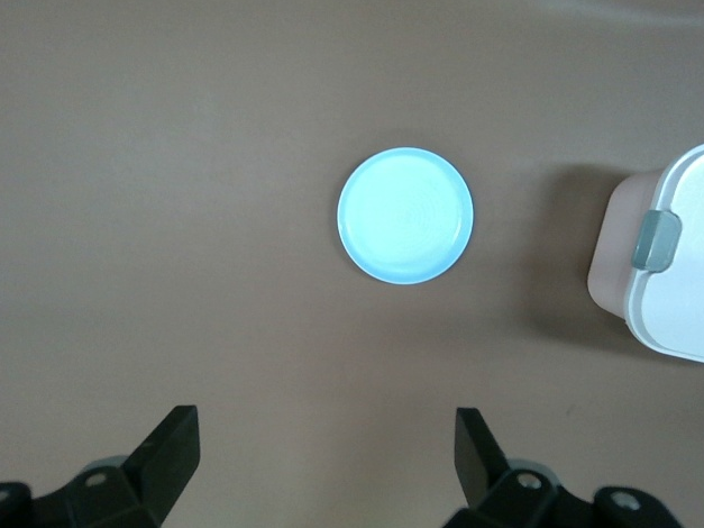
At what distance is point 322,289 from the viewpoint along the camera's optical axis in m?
0.630

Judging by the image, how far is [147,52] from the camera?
58.9 centimetres

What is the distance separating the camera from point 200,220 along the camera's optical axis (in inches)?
24.29

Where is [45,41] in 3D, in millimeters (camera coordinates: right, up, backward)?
(-413, 301, -587)

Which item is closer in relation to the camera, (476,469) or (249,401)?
(476,469)

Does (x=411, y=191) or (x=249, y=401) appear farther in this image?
(x=249, y=401)

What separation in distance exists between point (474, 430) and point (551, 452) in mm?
642

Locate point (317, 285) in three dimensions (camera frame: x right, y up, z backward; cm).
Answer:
(-5.0, -3.2, -62.9)

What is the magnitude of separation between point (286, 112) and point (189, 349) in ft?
1.211

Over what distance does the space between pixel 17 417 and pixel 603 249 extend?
2.906 ft

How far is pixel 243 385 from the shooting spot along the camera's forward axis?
64.7cm

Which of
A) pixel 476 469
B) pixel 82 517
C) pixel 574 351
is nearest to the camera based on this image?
pixel 82 517

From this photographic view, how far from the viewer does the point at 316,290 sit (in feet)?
2.067

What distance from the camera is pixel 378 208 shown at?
0.610 metres

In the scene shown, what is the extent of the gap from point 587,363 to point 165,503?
26.22 inches

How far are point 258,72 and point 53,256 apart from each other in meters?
0.394

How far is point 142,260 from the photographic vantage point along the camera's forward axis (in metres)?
0.624

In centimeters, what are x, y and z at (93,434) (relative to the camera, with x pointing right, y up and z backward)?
(-39.3, -25.9, -65.6)

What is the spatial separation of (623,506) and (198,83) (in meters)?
0.643

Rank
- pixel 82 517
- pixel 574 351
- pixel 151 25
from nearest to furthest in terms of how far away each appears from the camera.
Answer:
pixel 82 517 < pixel 151 25 < pixel 574 351

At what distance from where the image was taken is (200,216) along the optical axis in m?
0.616

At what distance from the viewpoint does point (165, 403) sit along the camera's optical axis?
651 mm

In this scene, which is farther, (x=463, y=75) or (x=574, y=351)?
(x=574, y=351)
